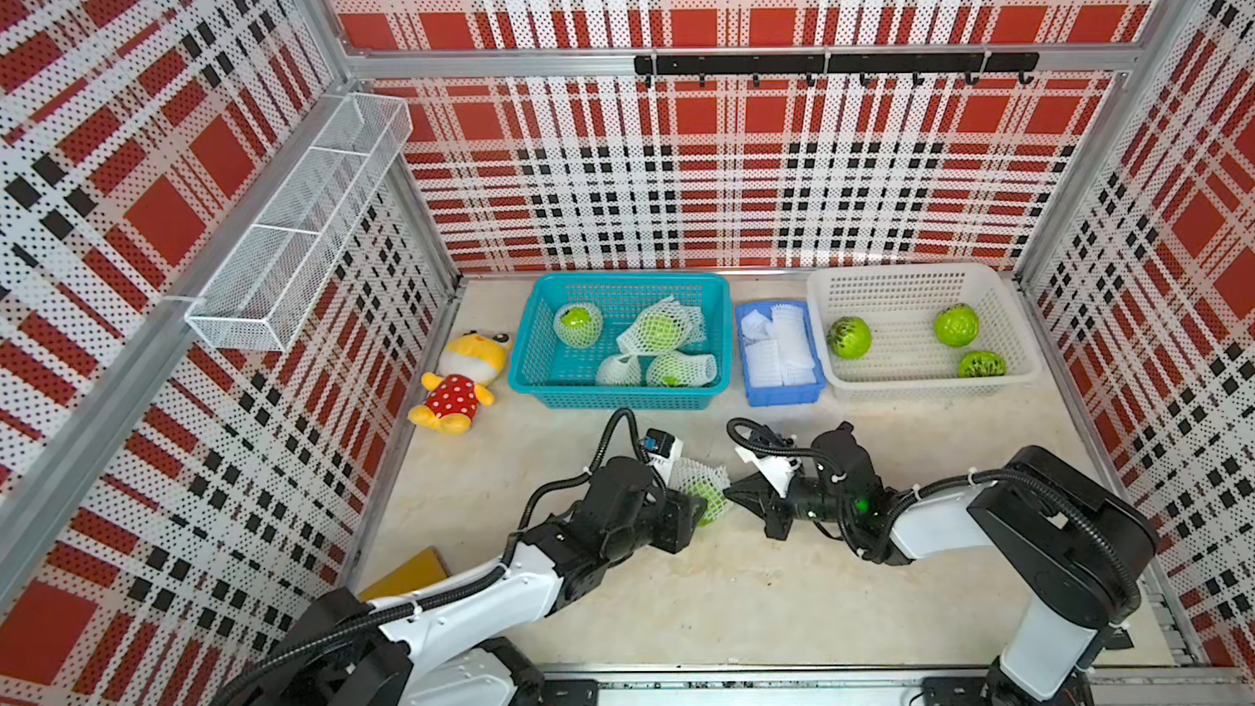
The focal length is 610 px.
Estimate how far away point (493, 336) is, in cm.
106.7
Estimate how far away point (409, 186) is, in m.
1.081
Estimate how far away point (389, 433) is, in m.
1.060
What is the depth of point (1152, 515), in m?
0.933
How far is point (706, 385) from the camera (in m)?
0.979
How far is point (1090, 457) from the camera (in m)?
1.006
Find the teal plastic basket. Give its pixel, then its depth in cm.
(629, 340), 100.0 cm
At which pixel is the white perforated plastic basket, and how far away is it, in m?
(919, 359), 1.098 m
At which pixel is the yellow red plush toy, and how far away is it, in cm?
(475, 359), 101.4 cm
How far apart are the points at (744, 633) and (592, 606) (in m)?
0.211
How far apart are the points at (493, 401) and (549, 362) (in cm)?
11.8
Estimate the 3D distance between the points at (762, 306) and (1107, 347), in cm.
58.8
